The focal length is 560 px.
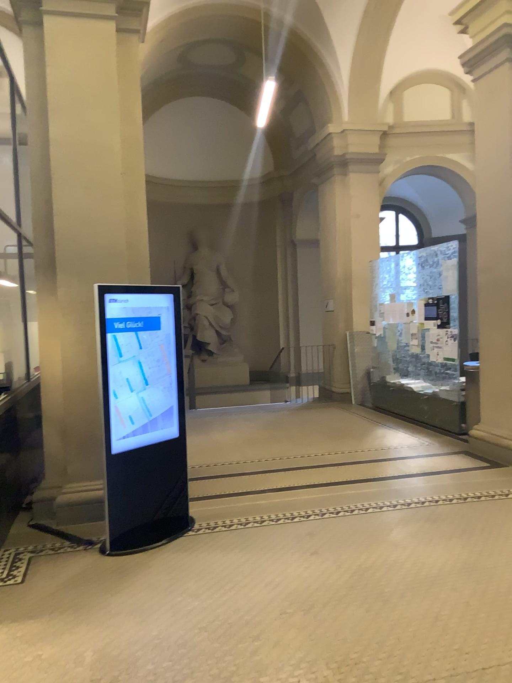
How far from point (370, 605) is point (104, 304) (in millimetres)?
2466

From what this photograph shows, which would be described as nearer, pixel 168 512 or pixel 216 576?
pixel 216 576

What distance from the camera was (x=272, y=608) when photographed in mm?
2994

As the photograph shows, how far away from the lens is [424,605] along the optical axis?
9.73ft

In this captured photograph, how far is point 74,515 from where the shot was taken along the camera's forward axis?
4352 millimetres

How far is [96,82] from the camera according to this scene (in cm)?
444

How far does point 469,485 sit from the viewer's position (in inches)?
188

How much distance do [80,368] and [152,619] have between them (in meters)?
2.08

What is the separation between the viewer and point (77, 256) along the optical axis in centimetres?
442

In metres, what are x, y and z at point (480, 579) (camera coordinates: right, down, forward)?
(1.29, 1.40, 3.23)

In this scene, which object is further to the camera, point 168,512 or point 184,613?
point 168,512

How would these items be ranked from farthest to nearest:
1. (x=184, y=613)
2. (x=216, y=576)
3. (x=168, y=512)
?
(x=168, y=512) → (x=216, y=576) → (x=184, y=613)

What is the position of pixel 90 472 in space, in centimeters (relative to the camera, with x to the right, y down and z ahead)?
(-131, 110, 451)

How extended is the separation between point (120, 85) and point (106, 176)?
74 cm

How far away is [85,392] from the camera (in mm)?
4430

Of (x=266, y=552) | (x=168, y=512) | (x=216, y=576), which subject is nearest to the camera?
(x=216, y=576)

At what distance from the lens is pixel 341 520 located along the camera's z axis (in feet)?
13.9

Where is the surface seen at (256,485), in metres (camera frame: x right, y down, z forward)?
(0.01, 1.34, 4.99)

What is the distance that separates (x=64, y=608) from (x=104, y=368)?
148 centimetres

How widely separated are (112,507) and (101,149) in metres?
2.72

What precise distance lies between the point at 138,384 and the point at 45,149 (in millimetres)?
1971

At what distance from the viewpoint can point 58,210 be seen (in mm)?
4391
